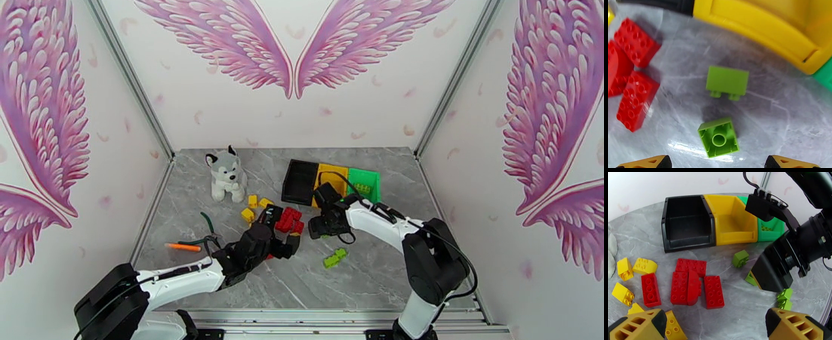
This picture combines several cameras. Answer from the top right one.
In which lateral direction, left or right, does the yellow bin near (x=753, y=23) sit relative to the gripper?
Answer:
right
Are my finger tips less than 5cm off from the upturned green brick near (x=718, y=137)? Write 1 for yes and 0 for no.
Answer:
1
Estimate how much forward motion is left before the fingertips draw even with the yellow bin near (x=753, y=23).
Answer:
roughly 0.050m
